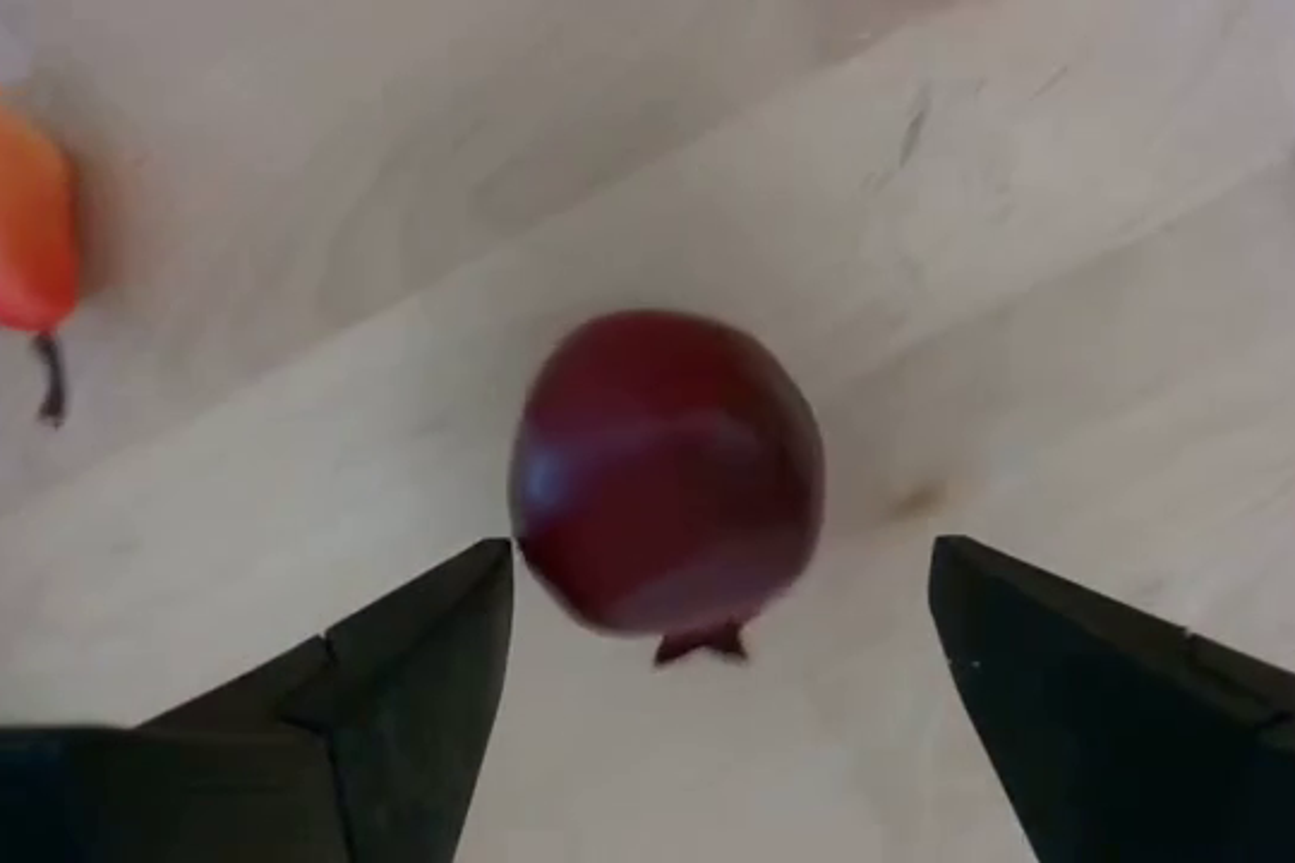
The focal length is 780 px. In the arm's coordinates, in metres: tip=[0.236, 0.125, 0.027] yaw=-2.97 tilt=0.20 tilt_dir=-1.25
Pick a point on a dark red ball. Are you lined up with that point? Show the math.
Dark red ball: at (670, 471)
Going straight down, the gripper lands at: (717, 568)
Error right in the image: about -0.007 m
Error up in the image: about 0.016 m
Image right, in the arm's axes = (cos(yaw), sin(yaw)) = (cos(-2.97), sin(-2.97)) = (-0.985, -0.171)
Image up, in the arm's axes = (-sin(yaw), cos(yaw)) = (0.171, -0.985)
Move = error right * image right + error up * image up = -0.007 * (-0.985, -0.171) + 0.016 * (0.171, -0.985) = (0.010, -0.015) m
New position = tip + move = (0.236, 0.125) + (0.010, -0.015) = (0.246, 0.110) m
Length of the move = sqrt(0.010^2 + (-0.015)^2) = 0.018 m
Lined up (within 0.02 m)? 0.018 < 0.02, so yes
